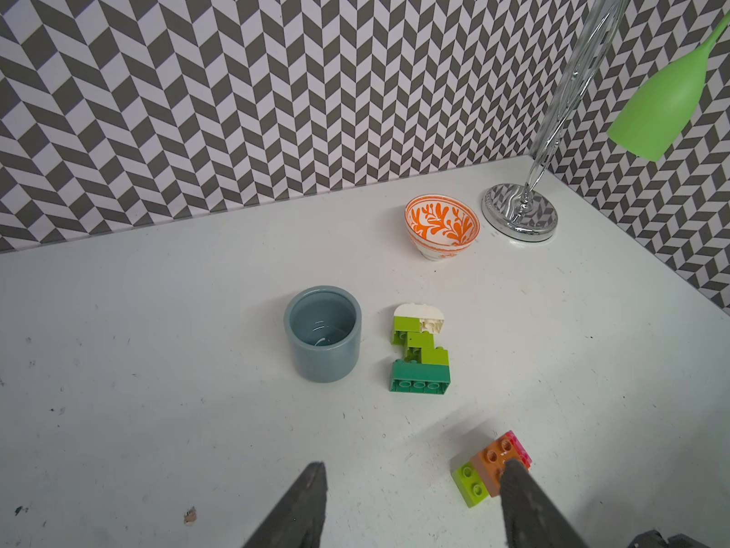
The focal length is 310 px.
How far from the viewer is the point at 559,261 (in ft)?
1.629

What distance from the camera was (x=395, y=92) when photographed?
0.540 meters

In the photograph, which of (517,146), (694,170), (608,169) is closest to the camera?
(694,170)

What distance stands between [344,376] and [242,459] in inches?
4.75

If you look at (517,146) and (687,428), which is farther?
(517,146)

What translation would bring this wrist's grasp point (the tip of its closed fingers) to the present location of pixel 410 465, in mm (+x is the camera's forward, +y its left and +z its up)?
(201, -36, -123)

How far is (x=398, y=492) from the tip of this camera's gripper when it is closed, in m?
0.232

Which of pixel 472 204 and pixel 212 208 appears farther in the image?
pixel 472 204

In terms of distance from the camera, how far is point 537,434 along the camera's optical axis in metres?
0.314

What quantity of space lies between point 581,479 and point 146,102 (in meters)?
0.645

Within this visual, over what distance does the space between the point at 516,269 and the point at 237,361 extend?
0.420 metres

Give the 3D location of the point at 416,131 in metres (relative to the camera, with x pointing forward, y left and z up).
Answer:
(0.602, -0.106, 0.256)

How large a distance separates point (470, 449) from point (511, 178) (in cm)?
55.5

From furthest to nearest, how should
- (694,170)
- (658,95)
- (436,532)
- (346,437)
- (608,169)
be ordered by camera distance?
(608,169)
(694,170)
(658,95)
(346,437)
(436,532)

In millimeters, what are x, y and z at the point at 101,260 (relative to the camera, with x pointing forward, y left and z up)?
(437, 336, 14)

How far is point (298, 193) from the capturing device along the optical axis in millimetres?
573

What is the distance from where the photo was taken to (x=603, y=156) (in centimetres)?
62.9

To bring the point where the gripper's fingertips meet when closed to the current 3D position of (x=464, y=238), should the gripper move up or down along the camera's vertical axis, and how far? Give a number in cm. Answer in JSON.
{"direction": "up", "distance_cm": 10.7}

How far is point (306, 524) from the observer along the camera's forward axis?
7.2 cm

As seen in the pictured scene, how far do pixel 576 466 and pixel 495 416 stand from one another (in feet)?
0.309

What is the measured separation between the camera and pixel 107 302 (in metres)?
0.397

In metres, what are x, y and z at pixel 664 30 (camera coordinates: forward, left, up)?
(0.500, -0.517, 0.398)

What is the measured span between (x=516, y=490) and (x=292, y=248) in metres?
0.434

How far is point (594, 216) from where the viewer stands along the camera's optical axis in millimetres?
591

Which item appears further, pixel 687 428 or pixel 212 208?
pixel 212 208

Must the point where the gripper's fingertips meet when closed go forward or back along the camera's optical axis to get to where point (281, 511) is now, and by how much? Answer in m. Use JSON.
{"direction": "back", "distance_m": 0.022}

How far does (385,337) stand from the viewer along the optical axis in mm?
383
